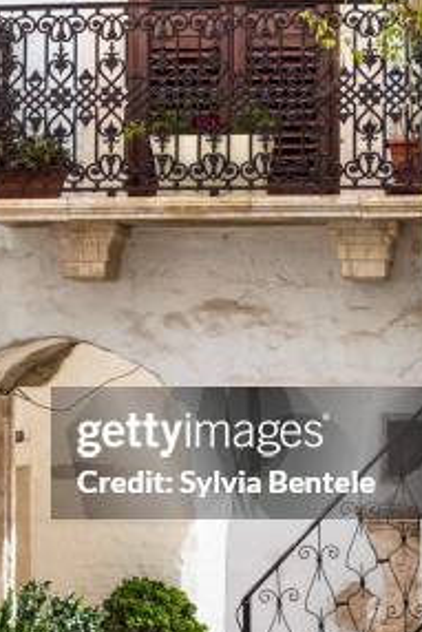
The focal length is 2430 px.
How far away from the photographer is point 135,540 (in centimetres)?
2205

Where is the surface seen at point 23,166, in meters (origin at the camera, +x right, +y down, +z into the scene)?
(-1.12, -0.89, 14.49)

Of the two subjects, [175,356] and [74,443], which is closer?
[175,356]

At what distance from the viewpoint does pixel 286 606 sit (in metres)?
14.8

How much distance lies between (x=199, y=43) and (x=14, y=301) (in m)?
2.03

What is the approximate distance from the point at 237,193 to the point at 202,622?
819cm

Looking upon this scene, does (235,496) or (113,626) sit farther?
(113,626)

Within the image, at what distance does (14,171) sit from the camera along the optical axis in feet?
47.6

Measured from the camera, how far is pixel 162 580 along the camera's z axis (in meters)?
21.9

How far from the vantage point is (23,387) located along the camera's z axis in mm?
20801

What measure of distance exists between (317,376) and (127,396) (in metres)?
7.85

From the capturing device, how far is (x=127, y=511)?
2213 centimetres

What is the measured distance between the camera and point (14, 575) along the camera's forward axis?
2170 centimetres

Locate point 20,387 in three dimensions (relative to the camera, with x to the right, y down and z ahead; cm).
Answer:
(-161, 61, 2060)

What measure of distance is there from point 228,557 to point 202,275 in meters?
1.78

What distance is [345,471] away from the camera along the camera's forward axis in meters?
15.2

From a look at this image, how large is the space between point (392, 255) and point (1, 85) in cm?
260

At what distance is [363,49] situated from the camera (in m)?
14.6

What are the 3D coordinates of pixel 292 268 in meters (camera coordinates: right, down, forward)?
(0.51, -0.30, 15.14)

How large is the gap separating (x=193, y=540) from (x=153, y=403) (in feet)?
4.79

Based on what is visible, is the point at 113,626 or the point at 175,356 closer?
the point at 175,356
